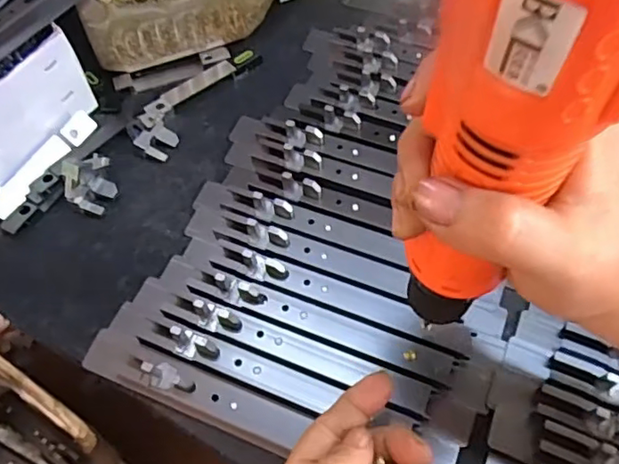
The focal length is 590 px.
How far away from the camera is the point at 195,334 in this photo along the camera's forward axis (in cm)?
34.9

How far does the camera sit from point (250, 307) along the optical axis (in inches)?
14.14

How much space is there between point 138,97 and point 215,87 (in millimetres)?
65

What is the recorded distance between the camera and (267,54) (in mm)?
506

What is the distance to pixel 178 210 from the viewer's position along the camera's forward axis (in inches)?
16.77

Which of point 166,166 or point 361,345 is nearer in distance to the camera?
point 361,345

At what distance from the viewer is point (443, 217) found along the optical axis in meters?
0.172

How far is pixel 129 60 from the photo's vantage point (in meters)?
0.481

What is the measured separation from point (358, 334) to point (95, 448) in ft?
1.382

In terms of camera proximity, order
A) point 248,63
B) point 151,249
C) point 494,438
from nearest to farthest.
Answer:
point 494,438 → point 151,249 → point 248,63

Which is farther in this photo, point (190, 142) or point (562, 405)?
point (190, 142)

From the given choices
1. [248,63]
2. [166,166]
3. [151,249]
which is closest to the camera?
[151,249]

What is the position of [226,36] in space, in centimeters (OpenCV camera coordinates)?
(-7.1, -16.8, 50.2)

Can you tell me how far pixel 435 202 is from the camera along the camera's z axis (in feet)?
0.567

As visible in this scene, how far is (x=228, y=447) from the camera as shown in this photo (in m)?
0.327

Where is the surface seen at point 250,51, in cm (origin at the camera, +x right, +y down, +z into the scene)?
(-5.1, -15.5, 50.1)

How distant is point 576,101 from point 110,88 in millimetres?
434

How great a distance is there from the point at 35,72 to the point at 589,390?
41.8cm

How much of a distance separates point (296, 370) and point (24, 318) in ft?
0.610

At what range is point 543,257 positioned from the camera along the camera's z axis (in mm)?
165

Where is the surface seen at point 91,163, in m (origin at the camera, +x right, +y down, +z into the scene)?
(-0.155, -0.049, 0.416)

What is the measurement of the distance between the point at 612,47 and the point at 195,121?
391 mm

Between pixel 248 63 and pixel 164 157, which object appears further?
pixel 248 63
